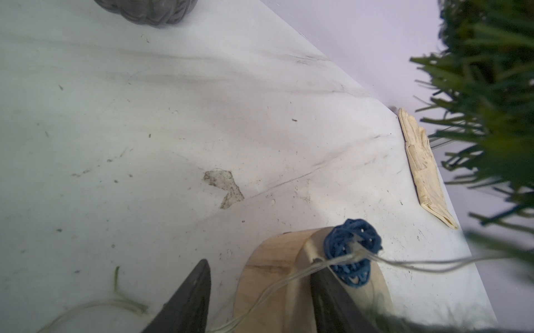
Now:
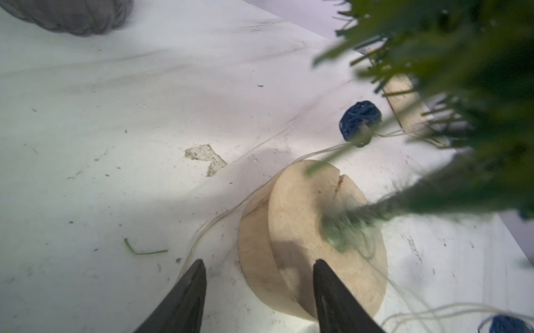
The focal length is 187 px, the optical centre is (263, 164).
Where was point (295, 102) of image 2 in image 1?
[323, 146]
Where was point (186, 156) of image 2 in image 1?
[204, 179]
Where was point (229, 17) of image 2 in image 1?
[279, 43]
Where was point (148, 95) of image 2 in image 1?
[183, 101]
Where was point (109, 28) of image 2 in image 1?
[164, 22]
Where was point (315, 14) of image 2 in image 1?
[359, 61]
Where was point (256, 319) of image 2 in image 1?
out of view
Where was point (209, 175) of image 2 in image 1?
[222, 207]
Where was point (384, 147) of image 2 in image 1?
[399, 216]
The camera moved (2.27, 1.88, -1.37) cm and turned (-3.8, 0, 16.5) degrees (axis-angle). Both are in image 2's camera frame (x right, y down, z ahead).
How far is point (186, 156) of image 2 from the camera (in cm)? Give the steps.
Match in image 1: (204, 179)
Lens distortion: small
With the camera's turn undone = (204, 179) rotated by (3.8, 0, -16.5) degrees = (209, 183)
Disparity in y = 183 - 156 = 27 px
Pixels from centre = 183 - 164 = 19 px
Depth = (focal length * move down - pixels from centre * move ahead) / disparity = (187 * 1.88 - 19 * (-1.37)) / 27 = (351.56 - (-26.03)) / 27 = 377.59 / 27 = 14.0 cm
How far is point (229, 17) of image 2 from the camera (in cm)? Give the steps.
Match in image 1: (279, 43)
Lens distortion: small, but non-square pixels can throw off triangulation
Estimated depth: about 26.8 cm
